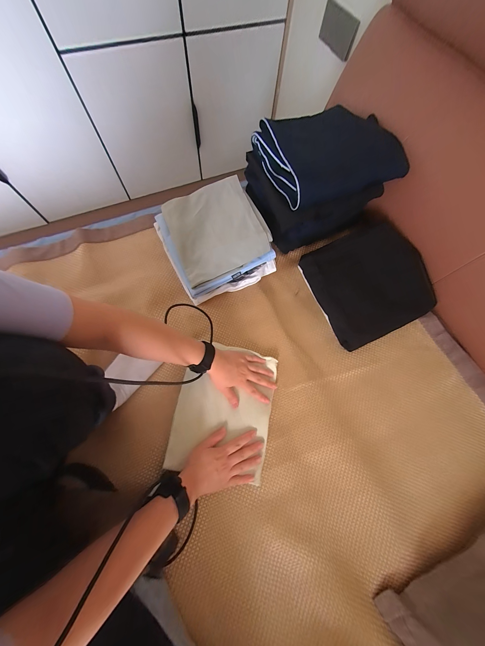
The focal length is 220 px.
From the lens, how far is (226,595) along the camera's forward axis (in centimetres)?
37.4

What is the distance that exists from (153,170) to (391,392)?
1.522 meters

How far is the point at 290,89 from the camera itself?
97.8 centimetres

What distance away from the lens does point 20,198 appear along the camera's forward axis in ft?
3.169

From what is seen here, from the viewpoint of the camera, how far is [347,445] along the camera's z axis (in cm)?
45.6

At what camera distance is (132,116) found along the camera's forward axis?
978mm

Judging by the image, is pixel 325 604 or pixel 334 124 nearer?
pixel 325 604

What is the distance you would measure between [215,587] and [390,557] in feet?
1.026

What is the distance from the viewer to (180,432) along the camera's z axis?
45.3cm

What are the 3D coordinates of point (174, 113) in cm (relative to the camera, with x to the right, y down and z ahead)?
(-30.6, -94.7, 100.0)

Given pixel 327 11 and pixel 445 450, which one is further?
pixel 327 11

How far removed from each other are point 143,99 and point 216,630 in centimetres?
156.8

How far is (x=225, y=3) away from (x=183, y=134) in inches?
18.41

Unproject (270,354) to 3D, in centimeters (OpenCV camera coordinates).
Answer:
(6.6, 7.3, 52.2)

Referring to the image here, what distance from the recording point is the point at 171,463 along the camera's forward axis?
42.3cm

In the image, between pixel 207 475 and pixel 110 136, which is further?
pixel 110 136

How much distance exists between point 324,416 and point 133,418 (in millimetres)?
421

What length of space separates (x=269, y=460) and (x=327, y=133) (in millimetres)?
726

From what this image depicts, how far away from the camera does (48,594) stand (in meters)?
0.232

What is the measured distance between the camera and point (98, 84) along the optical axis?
83.6 cm

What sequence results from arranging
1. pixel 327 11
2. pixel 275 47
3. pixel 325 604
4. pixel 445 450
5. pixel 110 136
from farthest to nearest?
1. pixel 110 136
2. pixel 275 47
3. pixel 327 11
4. pixel 445 450
5. pixel 325 604

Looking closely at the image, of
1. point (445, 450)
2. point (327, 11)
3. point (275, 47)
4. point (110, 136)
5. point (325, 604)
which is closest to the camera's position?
point (325, 604)

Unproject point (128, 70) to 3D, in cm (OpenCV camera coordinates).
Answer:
(-41.1, -91.3, 79.9)
